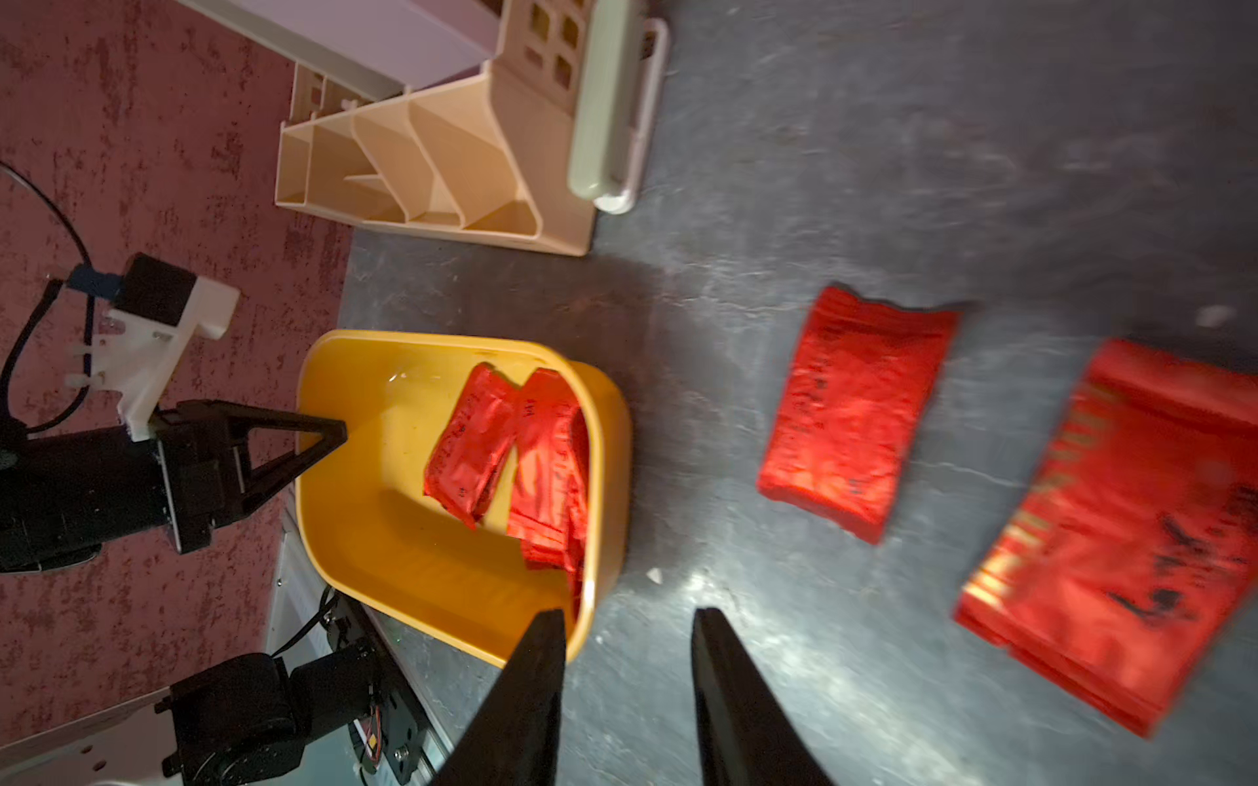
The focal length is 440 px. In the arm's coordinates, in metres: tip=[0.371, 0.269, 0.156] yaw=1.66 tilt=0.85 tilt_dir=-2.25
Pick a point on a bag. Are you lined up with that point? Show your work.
Bag: pixel (1111, 580)
Where the gripper would land if it went straight down: (819, 526)
Offset right in the picture ≈ 0.092 m
Offset up in the picture ≈ -0.002 m
Picture right, in the arm's axes = (cos(yaw), sin(yaw)) = (cos(1.66), sin(1.66)) = (-0.089, 0.996)
Picture up, in the arm's axes = (-sin(yaw), cos(yaw)) = (-0.996, -0.089)
Move = offset right * picture right + offset up * picture up = 0.092 * (-0.089, 0.996) + (-0.002) * (-0.996, -0.089) = (-0.006, 0.092) m
Target = tip + move = (0.371, 0.269) + (-0.006, 0.092) = (0.365, 0.361) m
Distance to move = sqrt((-0.006)^2 + 0.092^2) = 0.092 m
Lined up (within 0.02 m)? 0.092 >= 0.02, so no
